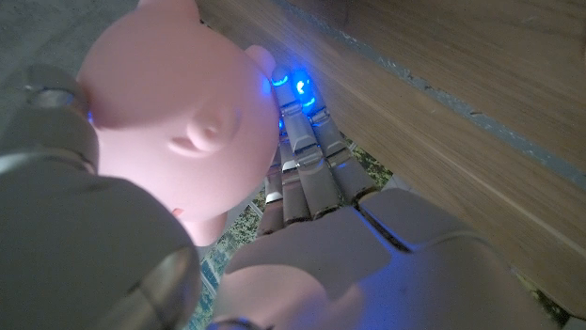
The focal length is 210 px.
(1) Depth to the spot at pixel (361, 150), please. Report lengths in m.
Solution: 0.537 meters from the camera.
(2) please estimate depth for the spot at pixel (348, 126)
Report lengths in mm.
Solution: The spot at pixel (348, 126) sits about 509 millimeters away.
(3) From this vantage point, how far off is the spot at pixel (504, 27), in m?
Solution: About 0.181 meters.
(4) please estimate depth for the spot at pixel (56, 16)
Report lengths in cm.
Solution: It's 54.8 centimeters away.
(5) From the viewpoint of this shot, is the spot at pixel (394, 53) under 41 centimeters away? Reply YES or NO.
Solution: YES
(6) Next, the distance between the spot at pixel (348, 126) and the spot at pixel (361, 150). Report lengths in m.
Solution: About 0.071 meters.
